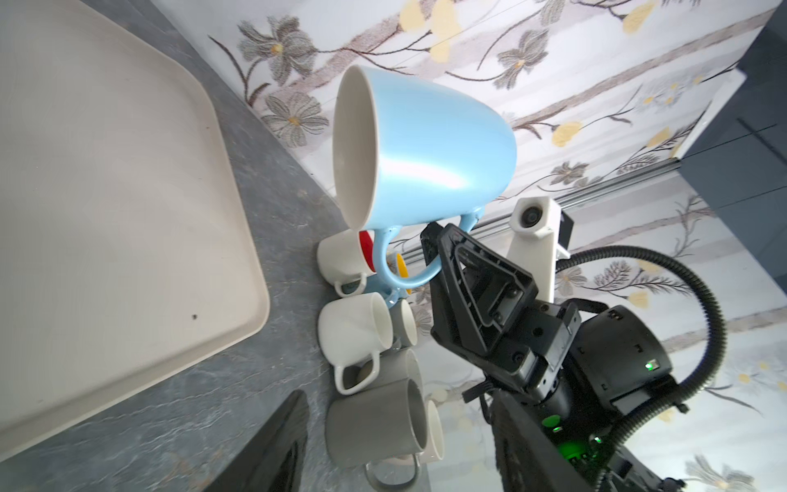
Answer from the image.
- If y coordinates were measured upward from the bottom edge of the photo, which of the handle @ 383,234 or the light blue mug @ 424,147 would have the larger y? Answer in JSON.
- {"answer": "the light blue mug"}
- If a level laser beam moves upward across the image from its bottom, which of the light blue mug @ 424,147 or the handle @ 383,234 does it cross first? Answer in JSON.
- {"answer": "the handle"}
